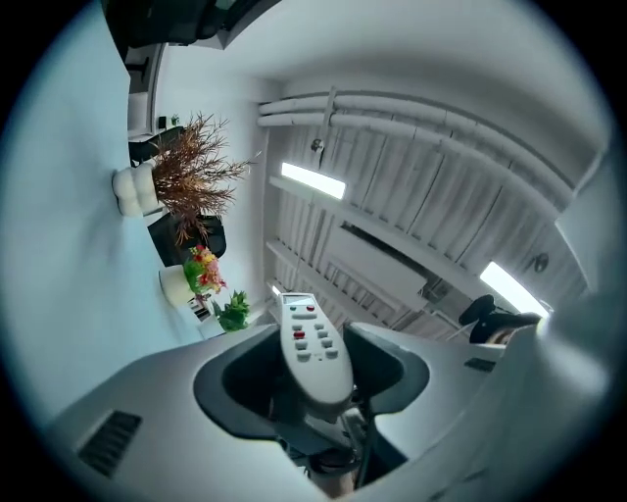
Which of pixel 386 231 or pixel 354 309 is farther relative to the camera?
pixel 354 309

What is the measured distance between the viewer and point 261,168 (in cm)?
295.8

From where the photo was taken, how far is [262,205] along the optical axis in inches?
138.24

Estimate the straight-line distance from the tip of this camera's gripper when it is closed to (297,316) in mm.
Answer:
22

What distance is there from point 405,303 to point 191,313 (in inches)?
105.04

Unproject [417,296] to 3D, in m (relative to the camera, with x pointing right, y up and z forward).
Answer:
(1.609, -0.723, 1.943)

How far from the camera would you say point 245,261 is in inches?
156.85

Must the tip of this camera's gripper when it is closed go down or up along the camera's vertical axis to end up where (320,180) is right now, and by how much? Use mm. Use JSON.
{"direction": "up", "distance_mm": 1002}

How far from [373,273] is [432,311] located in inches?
43.95

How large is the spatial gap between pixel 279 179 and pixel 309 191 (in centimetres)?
90.1

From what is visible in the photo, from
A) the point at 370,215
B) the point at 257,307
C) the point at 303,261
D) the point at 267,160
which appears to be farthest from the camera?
the point at 257,307

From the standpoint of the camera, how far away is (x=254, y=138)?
8.158ft

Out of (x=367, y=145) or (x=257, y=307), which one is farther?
(x=257, y=307)

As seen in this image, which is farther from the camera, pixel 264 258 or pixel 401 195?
pixel 264 258

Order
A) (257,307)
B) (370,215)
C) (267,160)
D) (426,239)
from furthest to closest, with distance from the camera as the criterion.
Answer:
(257,307), (267,160), (370,215), (426,239)

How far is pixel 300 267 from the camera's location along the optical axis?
3847 mm

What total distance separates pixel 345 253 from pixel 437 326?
2.34 m

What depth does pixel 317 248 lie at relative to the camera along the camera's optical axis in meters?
3.49

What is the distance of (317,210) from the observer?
3.06 metres

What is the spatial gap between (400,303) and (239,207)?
147.17 inches

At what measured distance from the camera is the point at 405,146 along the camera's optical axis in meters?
1.62

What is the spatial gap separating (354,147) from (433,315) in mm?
2901

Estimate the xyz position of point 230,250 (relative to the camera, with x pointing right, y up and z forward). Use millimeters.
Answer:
(-2043, -27, 3441)

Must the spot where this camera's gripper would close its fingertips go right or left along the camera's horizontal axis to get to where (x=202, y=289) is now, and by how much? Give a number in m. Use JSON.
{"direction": "left", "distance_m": 0.336}

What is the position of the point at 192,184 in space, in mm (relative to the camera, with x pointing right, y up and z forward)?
(-234, 126, 230)

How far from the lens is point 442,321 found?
1.71 meters

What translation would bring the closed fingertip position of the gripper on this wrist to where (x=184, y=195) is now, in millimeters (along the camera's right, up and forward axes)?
(-264, 161, 124)
